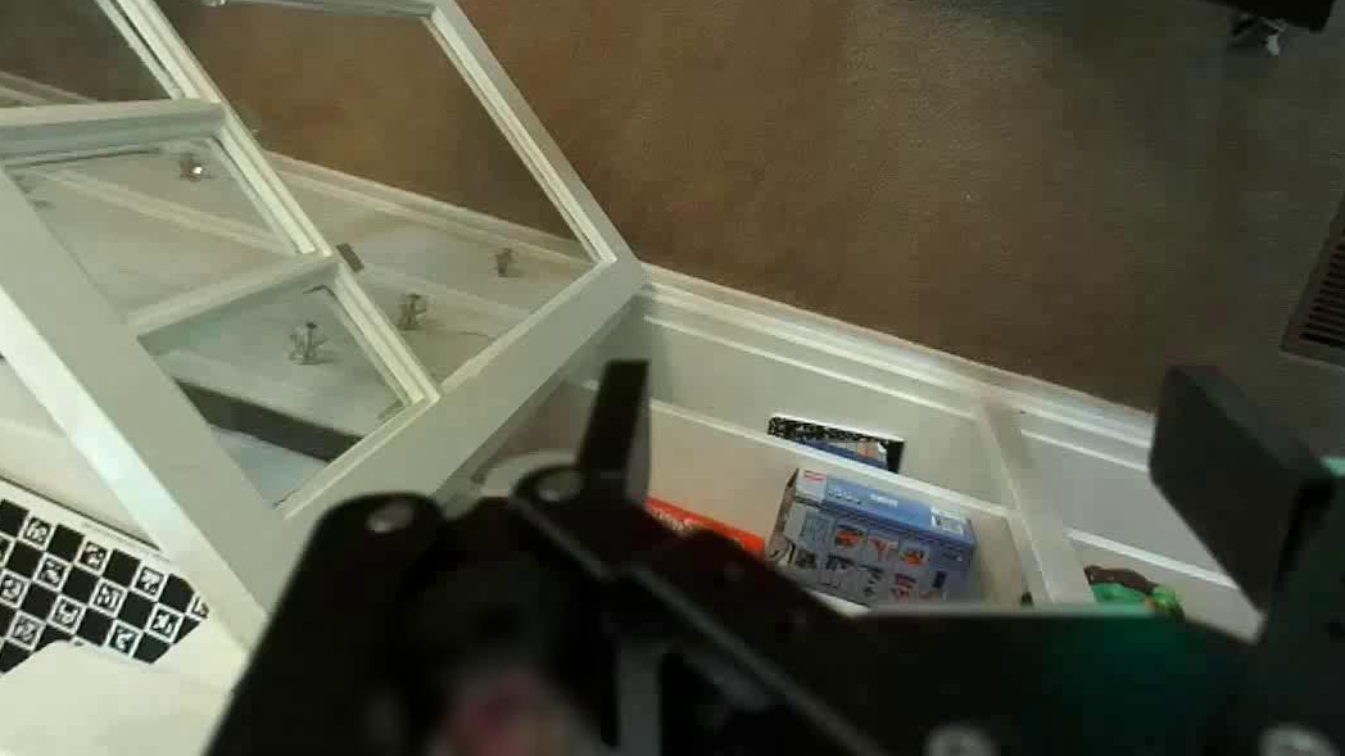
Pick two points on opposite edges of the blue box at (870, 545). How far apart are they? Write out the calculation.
Actual size ≈ 20.2 cm
Opposite edges: (778, 517), (967, 576)
Size in the image = √((967 - 778)² + (576 - 517)²) = 198 px
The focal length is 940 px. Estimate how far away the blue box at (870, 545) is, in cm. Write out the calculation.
Distance = focal length × actual size / size in the image = 940 × 20.2 / 198 = 95.9 cm
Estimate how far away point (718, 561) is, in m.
0.094
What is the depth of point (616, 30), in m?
1.356
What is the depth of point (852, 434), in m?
1.332
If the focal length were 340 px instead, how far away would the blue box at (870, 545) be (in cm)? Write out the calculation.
Distance = focal length × actual size / size in the image = 340 × 20.2 / 198 = 34.7 cm
